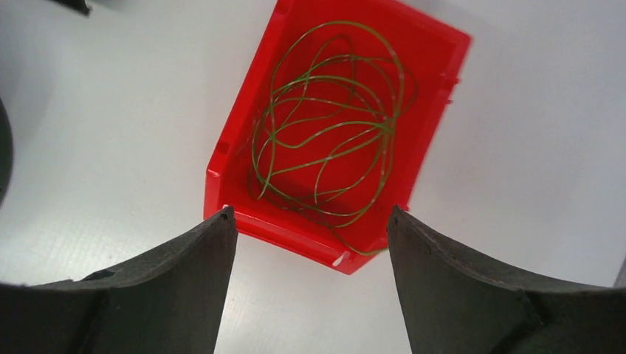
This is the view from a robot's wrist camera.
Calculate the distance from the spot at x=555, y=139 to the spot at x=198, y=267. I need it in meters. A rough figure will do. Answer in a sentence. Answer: The distance is about 0.32 meters.
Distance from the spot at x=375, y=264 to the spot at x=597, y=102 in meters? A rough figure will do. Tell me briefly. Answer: Somewhere around 0.25 meters.
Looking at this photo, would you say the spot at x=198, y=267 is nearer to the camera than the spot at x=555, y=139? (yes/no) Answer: yes
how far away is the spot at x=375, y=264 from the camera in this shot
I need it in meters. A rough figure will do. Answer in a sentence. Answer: I'd estimate 0.27 meters.
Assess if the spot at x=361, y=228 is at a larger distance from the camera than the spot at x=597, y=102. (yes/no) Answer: no
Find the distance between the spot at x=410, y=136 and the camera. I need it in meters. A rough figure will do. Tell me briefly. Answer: About 0.21 meters.
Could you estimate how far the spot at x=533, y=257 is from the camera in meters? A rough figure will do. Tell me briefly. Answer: Maybe 0.29 meters.
